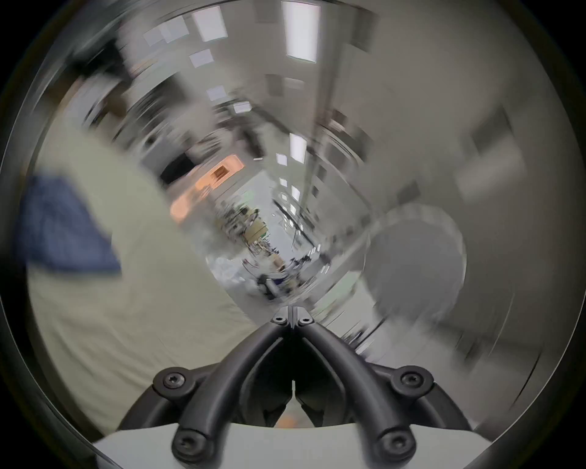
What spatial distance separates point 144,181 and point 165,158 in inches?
79.32

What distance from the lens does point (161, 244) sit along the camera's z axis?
72.8cm

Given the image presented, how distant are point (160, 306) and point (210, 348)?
30.3 centimetres

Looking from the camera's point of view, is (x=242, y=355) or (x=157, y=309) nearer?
(x=242, y=355)

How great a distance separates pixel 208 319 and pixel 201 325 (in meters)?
0.101

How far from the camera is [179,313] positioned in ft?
1.883

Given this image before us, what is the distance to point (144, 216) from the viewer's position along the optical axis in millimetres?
662

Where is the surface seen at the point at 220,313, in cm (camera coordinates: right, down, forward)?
(-46.0, 50.2, 97.0)

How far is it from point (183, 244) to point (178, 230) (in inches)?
4.41

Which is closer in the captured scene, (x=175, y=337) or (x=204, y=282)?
(x=175, y=337)

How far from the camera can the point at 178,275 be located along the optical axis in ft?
2.453

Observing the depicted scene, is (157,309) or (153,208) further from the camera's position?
(153,208)

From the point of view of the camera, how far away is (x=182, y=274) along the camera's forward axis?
78.9 cm

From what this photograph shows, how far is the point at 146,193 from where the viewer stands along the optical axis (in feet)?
2.574

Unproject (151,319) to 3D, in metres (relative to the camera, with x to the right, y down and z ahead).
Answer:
(-0.464, 0.276, 0.397)

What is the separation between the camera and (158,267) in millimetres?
608

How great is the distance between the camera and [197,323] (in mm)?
657
